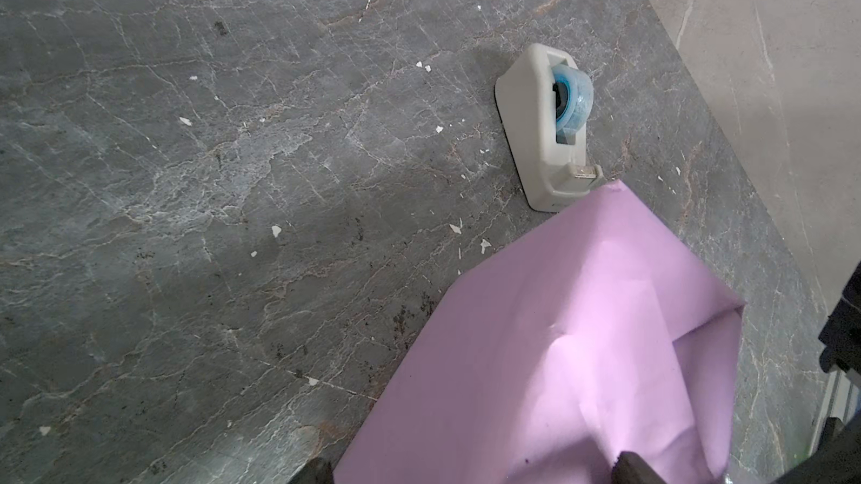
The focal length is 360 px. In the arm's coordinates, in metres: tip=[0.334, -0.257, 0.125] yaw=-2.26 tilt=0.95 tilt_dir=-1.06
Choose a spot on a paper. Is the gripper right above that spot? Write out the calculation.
Paper: pixel (568, 361)
Spot straight below the gripper: (469, 483)
Error right in the picture ≈ 0.018 m
Error up in the picture ≈ 0.027 m
Picture right, in the arm's axes = (cos(yaw), sin(yaw)) = (cos(-2.26), sin(-2.26)) = (-0.636, -0.772)
Picture up, in the arm's axes = (-sin(yaw), cos(yaw)) = (0.772, -0.636)
Move = error right × picture right + error up × picture up = 0.018 × (-0.636, -0.772) + 0.027 × (0.772, -0.636) = (0.009, -0.031) m
Goal = tip + move = (0.334, -0.257) + (0.009, -0.031) = (0.343, -0.288) m
Length of the move = √(0.009² + (-0.031)²) = 0.032 m
Lined up (within 0.02 m)? 0.032 ≥ 0.02, so no
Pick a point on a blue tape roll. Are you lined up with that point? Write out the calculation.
Blue tape roll: pixel (568, 78)
Spot straight below the gripper: (469, 483)
Error right in the picture ≈ 0.109 m
Error up in the picture ≈ 0.242 m
Picture right, in the arm's axes = (cos(yaw), sin(yaw)) = (cos(-2.26), sin(-2.26)) = (-0.636, -0.772)
Picture up, in the arm's axes = (-sin(yaw), cos(yaw)) = (0.772, -0.636)
Move = error right × picture right + error up × picture up = 0.109 × (-0.636, -0.772) + 0.242 × (0.772, -0.636) = (0.117, -0.238) m
Goal = tip + move = (0.334, -0.257) + (0.117, -0.238) = (0.451, -0.495) m
Length of the move = √(0.117² + (-0.238)²) = 0.265 m
Lined up (within 0.02 m)? 0.265 ≥ 0.02, so no
